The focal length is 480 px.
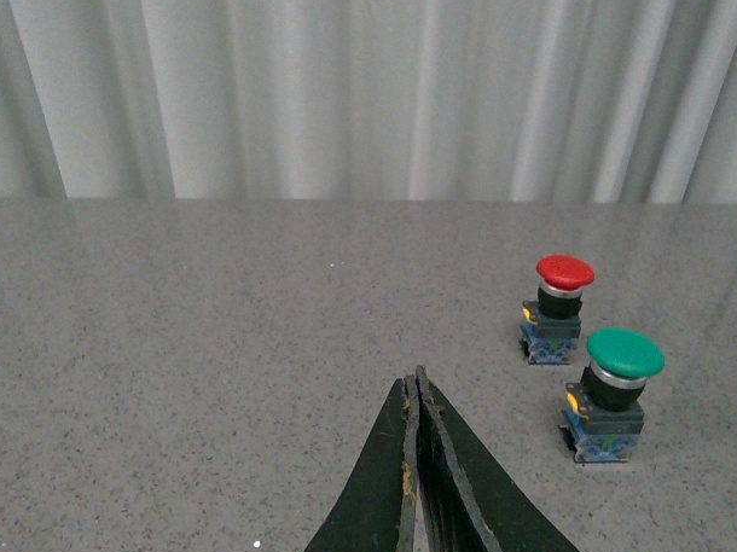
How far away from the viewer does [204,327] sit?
398mm

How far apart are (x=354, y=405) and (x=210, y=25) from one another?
494 millimetres

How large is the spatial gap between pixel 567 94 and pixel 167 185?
1.788ft

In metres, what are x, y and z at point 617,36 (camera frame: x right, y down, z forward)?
(0.302, -0.289, 0.589)

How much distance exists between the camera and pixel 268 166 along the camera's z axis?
65.9 centimetres

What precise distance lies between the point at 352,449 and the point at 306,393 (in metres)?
0.059

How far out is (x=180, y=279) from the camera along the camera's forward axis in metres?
0.467

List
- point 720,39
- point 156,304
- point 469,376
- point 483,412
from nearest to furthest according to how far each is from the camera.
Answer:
point 483,412 < point 469,376 < point 156,304 < point 720,39

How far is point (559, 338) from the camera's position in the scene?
1.152ft

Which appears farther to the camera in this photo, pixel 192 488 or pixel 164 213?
pixel 164 213

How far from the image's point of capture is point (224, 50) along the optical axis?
1.937ft

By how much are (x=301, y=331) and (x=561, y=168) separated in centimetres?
46.4

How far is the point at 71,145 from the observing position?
61.8 centimetres

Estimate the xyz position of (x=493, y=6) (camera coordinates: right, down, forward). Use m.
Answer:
(0.147, -0.317, 0.572)

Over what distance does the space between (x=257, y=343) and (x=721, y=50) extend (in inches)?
24.47

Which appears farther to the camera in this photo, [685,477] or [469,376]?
[469,376]

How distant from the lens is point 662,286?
469mm

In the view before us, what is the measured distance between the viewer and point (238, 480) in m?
0.268

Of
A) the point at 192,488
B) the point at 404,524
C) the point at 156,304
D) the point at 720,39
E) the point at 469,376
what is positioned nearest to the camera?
the point at 404,524

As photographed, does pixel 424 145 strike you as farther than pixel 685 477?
Yes

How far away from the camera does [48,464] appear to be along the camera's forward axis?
27.5 centimetres

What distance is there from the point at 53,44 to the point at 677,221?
2.591 feet

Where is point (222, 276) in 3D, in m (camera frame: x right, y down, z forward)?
(-0.144, 0.000, 0.475)
